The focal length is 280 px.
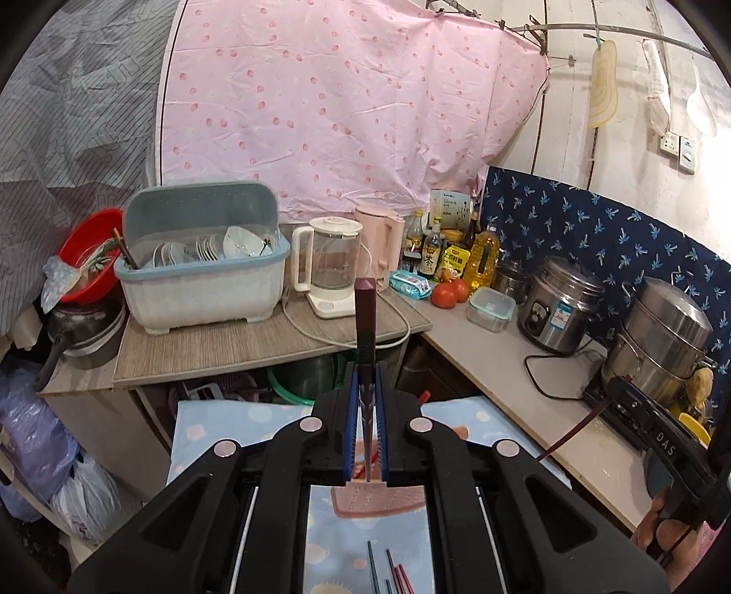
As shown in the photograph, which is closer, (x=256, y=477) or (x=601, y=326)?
(x=256, y=477)

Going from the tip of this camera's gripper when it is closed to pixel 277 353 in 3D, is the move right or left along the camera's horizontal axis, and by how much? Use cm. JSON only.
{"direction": "left", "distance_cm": 18.8}

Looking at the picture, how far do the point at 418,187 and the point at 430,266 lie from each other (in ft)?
1.053

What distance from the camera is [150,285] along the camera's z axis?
0.444 m

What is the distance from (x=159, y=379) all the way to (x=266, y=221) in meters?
0.461

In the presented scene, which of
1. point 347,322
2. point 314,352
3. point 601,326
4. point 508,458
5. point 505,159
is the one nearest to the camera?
point 508,458

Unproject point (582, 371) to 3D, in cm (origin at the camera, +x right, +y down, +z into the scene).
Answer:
(68.8, 23.7, 67.7)

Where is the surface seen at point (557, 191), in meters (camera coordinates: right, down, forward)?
(0.747, -0.410, 0.858)

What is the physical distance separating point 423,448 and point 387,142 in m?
0.960

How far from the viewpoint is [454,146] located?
3.225ft

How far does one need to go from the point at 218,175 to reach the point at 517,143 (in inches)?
49.27

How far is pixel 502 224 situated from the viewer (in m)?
1.150

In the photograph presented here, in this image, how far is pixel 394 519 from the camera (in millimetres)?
337

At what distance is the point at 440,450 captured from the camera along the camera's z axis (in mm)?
64

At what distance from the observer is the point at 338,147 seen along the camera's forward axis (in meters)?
0.778

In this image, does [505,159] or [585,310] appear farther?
[505,159]

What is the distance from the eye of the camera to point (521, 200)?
40.29 inches

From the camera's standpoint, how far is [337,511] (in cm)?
33.5

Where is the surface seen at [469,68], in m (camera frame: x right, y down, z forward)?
(0.408, -0.897, 0.780)

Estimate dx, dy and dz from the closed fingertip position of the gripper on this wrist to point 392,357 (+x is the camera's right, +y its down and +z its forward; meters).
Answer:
(0.083, 0.160, 0.754)

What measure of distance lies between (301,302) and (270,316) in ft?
0.353

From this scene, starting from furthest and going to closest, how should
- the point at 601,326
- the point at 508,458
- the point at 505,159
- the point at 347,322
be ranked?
the point at 505,159
the point at 601,326
the point at 347,322
the point at 508,458

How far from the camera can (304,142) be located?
0.717 metres

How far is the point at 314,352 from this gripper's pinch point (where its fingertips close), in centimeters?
49.2

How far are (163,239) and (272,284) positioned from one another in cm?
36.3

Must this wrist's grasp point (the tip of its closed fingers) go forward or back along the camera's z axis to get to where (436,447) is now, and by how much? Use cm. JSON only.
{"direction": "back", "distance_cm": 6.5}

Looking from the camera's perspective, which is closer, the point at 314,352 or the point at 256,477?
the point at 256,477
